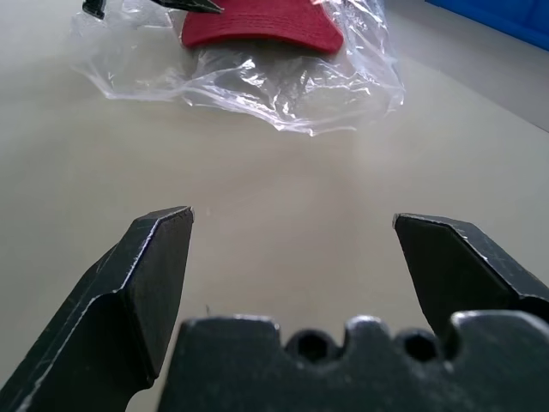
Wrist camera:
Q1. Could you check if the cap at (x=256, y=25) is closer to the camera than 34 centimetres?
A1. yes

